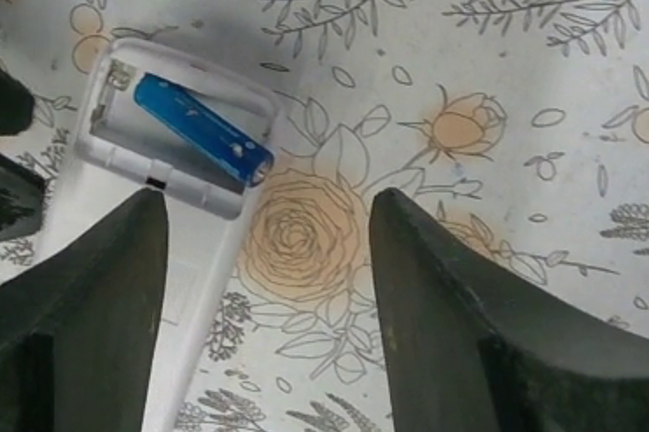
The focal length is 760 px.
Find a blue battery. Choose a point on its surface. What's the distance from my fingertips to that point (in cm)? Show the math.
Where the fingertips would meet: at (267, 207), depth ≈ 14.9 cm
Blue battery: at (163, 97), depth ≈ 19.9 cm
Forward = object depth - fingertip depth = 19.9 - 14.9 = 5.0 cm
Right of the fingertips ≈ -2.7 cm
Down from the fingertips ≈ -2.3 cm
Distance = sqrt(forward^2 + right^2 + down^2) = sqrt(5.0^2 + (-2.7)^2 + (-2.3)^2) = 6.1 cm
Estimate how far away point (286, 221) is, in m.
0.215
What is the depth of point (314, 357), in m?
0.221
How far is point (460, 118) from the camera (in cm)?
20.2
